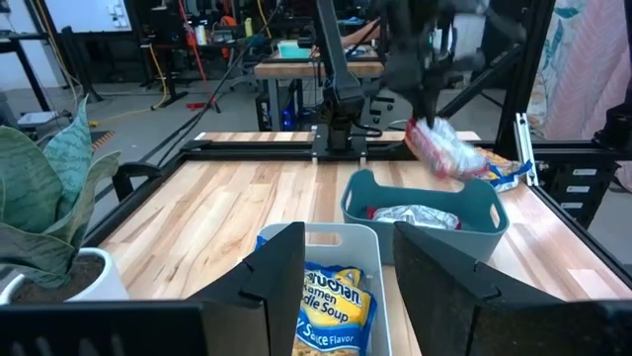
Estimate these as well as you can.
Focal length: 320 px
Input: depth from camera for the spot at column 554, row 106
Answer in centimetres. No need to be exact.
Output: About 310 centimetres.
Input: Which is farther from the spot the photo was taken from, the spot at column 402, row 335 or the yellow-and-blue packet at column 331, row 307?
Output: The spot at column 402, row 335.
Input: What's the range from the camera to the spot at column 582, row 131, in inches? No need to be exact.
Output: About 108 inches.
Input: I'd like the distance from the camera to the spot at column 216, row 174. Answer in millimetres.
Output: About 697 millimetres.
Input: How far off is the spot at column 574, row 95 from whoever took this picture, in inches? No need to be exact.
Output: About 112 inches.
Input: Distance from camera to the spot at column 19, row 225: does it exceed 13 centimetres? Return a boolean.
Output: True
